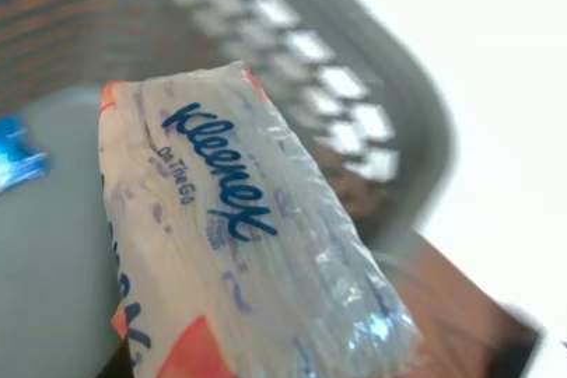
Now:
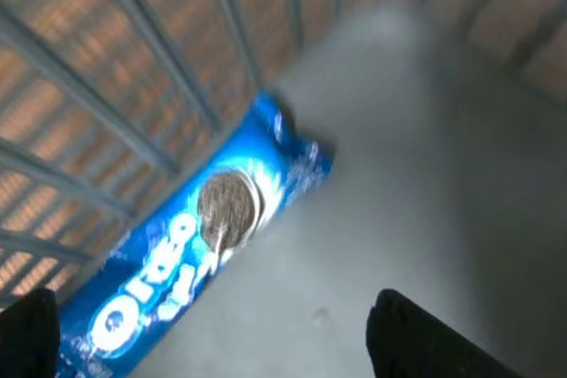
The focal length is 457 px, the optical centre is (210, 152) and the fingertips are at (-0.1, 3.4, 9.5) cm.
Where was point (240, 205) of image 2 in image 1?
out of view
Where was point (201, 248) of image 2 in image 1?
out of view
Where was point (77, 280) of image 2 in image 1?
out of view
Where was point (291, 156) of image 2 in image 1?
[23, 155]
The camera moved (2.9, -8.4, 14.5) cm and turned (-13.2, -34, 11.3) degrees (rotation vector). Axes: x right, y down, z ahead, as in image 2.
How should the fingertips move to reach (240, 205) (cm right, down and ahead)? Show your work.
In image 1: out of view, so can't triangulate
Depth by eye: about 24.4 cm
Right of the camera = (x - centre x) * depth / focal length = (240 - 210) * 24.4 / 457 = 1.6 cm
Down from the camera = (y - centre y) * depth / focal length = (205 - 152) * 24.4 / 457 = 2.8 cm
From the fingertips = (right, down, depth) - fingertips = (1.6, 2.8, 24.4) - (-0.1, 3.4, 9.5) = (1.7, -0.6, 14.9) cm
Would closing now pinch that exact spot? no
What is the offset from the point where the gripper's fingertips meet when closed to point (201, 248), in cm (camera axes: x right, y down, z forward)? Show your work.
In image 1: out of view, so can't triangulate
Depth by eye: about 24.5 cm
Right of the camera = (x - centre x) * depth / focal length = (201 - 210) * 24.5 / 457 = -0.5 cm
Down from the camera = (y - centre y) * depth / focal length = (248 - 152) * 24.5 / 457 = 5.1 cm
From the fingertips = (right, down, depth) - fingertips = (-0.5, 5.1, 24.5) - (-0.1, 3.4, 9.5) = (-0.4, 1.7, 15.0) cm
Would closing now pinch that exact spot? no
